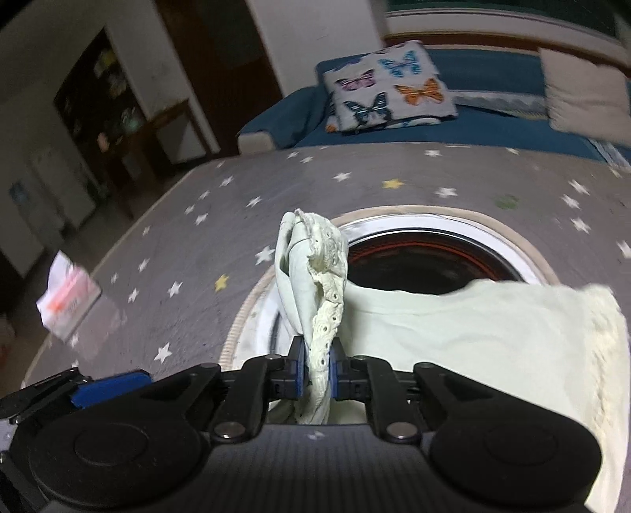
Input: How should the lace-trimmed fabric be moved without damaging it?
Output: Keep a gentle grip and lift it slowly so the lace edge doesn't snag or tear.
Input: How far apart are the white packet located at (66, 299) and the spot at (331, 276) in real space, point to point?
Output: 46.8 cm
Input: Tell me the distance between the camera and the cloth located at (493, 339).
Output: 19.3 cm
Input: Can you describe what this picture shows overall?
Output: A black gripper is pinching part of a pale, lace-edged cloth above a grey surface covered in stars. A round, dark-centred object with a pale rim lies under the cloth, and a pink and white packet stands off to the left. Behind is a blue sofa with cushions in a home interior.
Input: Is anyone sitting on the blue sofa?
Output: No, there is nobody on the sofa.
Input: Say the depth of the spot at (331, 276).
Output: 14.6 cm
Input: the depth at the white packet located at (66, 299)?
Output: 35.2 cm
